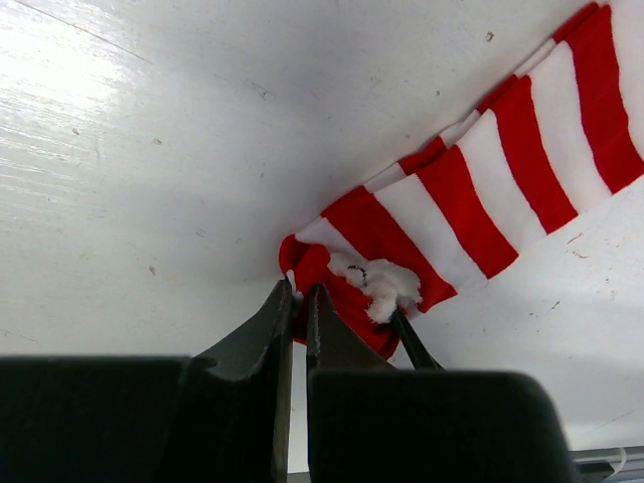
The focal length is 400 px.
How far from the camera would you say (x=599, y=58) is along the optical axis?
0.14 meters

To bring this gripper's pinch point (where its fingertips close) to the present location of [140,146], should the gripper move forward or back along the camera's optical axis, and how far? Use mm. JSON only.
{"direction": "back", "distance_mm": 29}

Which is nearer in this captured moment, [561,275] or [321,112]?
[321,112]

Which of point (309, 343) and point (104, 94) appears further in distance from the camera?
point (104, 94)

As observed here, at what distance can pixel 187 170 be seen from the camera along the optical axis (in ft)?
0.42

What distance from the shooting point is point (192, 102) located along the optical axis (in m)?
0.12

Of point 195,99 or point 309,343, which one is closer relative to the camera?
point 309,343

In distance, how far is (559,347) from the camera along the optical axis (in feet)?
0.87

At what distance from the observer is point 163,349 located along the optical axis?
0.570 ft

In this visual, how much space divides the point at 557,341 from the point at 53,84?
29.8cm

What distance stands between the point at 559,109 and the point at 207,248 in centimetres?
14.0

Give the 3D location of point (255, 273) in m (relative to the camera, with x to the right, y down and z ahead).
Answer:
(-0.027, 0.012, 0.161)

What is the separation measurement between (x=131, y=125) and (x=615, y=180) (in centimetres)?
18.9

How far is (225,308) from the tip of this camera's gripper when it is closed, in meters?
0.04

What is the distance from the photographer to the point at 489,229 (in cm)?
16.4

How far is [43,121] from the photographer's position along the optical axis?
0.360ft

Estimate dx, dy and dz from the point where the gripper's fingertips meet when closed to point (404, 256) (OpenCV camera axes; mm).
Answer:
(40, -13, 11)

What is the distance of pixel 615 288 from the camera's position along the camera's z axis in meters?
0.24

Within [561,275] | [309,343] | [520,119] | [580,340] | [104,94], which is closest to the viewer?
[309,343]

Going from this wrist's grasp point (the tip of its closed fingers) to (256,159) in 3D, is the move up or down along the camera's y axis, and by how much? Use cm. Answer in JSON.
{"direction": "up", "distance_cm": 4.6}

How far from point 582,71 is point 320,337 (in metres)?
0.13

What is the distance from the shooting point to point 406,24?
11.9 centimetres

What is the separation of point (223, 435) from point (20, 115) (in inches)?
4.40

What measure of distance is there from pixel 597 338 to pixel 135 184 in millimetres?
304

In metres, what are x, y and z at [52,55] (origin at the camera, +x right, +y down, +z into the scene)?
(-0.070, -0.049, 0.101)

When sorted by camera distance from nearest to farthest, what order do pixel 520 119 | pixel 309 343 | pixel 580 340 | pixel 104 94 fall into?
pixel 309 343
pixel 104 94
pixel 520 119
pixel 580 340

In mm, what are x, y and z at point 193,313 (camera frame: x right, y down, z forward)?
(-53, 29, 166)
